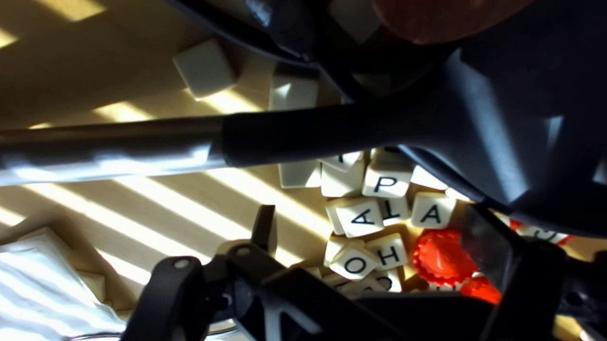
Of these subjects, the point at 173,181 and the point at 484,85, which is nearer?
the point at 484,85

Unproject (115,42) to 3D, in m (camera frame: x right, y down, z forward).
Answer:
(-0.072, -0.049, 0.131)

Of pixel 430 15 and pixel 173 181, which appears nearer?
pixel 430 15

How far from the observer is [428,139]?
0.417 ft

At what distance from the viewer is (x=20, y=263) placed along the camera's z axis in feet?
0.579

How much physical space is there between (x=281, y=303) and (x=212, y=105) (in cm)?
8.7

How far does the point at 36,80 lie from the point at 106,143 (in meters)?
0.054

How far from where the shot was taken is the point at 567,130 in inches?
4.45

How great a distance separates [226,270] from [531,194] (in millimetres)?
110

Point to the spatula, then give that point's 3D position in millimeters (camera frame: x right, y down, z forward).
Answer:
[304, 133], at (-1, -12, 110)

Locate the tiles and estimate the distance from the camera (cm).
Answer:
(360, 218), 16.0 cm

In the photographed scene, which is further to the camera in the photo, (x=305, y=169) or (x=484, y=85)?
(x=305, y=169)

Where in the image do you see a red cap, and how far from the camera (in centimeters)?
(441, 258), 17.4 centimeters

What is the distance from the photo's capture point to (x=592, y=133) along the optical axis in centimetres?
11.0

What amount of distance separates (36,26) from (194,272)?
4.33 inches

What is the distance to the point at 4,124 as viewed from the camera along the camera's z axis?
0.487 ft

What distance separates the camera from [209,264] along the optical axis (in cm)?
11.7

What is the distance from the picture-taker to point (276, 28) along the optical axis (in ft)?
0.367

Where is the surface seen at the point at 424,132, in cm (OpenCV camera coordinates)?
(4.3, -1.4, 12.5)

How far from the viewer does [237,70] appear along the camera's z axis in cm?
13.6
